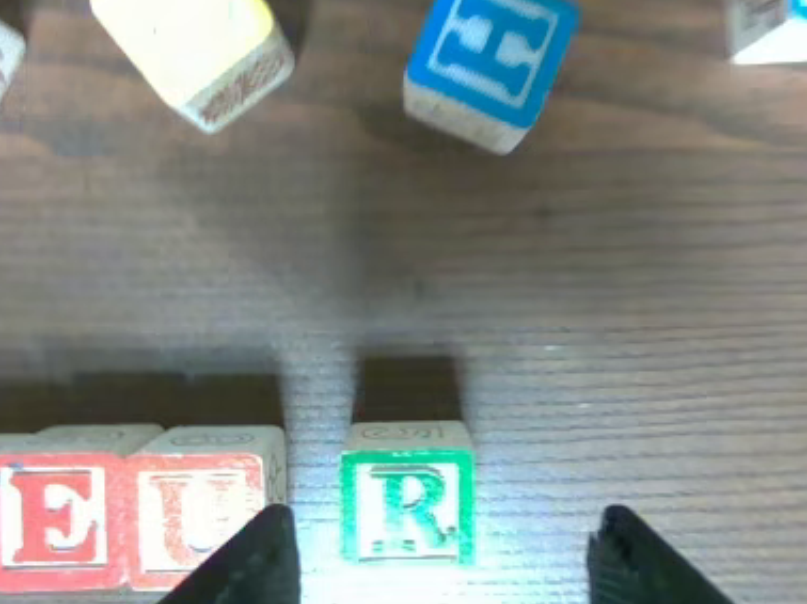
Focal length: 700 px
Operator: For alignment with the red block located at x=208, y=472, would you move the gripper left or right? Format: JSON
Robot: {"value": "left"}
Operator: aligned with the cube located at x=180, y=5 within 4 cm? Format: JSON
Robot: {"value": false}
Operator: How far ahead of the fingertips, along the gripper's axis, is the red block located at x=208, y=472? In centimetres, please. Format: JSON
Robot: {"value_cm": 4.8}
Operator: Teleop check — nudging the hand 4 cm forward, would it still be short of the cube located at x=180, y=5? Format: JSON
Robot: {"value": true}
